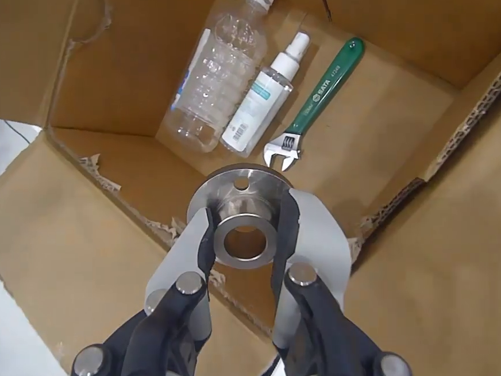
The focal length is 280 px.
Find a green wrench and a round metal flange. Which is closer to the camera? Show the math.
Green wrench: pixel (349, 55), depth ≈ 26.3 cm
Round metal flange: pixel (242, 196), depth ≈ 12.7 cm
Compare the depths: 12.7 < 26.3
Closer to the camera: round metal flange
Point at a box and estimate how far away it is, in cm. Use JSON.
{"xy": [492, 279], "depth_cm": 11.8}
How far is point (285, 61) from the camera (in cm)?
27.8
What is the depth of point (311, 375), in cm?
6.8
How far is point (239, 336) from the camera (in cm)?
19.2
